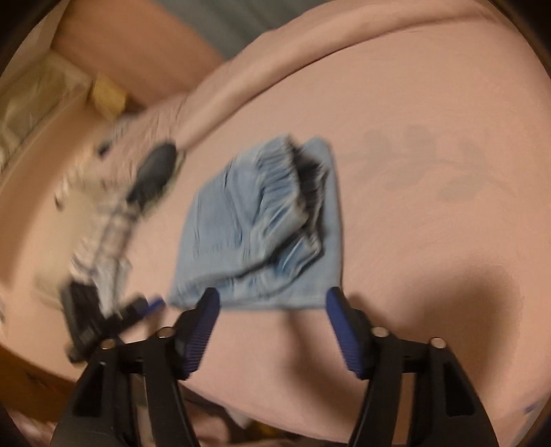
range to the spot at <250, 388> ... 14.2 cm
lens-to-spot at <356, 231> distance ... 14.9 cm
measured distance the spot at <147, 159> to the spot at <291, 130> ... 62.2 cm
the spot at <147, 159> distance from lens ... 64.8 cm
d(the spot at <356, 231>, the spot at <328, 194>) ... 4.6 cm
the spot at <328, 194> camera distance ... 17.9 cm
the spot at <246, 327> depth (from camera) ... 17.2 cm
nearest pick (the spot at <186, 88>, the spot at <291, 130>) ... the spot at <291, 130>
